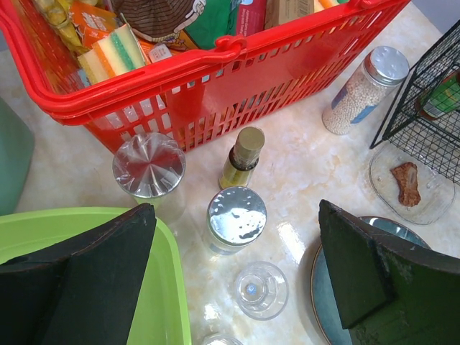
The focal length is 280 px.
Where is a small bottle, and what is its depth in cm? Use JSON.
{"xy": [241, 162], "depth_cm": 32.1}
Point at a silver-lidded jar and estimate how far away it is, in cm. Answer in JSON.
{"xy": [237, 210], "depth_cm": 27.0}
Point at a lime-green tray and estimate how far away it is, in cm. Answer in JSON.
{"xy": [160, 323], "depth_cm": 35.0}
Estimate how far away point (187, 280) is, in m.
0.380
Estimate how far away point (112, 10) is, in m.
0.417
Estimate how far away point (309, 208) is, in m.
0.440
